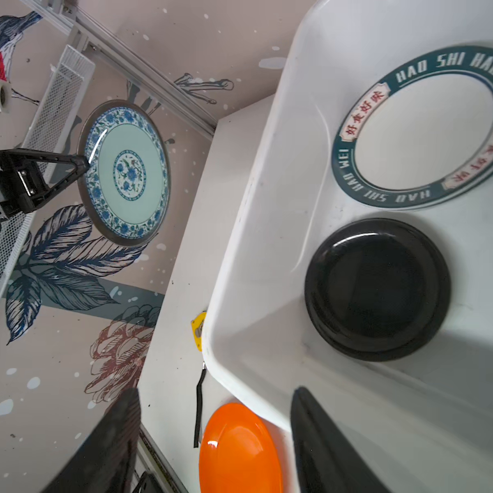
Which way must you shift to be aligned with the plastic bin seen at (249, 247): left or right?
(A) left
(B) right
(B) right

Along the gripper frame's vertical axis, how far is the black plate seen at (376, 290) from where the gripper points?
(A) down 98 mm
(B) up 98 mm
(A) down 98 mm

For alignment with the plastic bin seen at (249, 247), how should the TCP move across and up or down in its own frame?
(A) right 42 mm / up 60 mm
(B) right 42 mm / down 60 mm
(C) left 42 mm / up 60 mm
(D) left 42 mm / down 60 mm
(B) right 42 mm / down 60 mm

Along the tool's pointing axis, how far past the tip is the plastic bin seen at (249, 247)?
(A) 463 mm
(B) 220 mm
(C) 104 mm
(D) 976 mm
(B) 220 mm

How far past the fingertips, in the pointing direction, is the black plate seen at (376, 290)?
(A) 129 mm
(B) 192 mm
(B) 192 mm

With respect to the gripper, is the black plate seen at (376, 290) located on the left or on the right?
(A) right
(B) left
(A) right

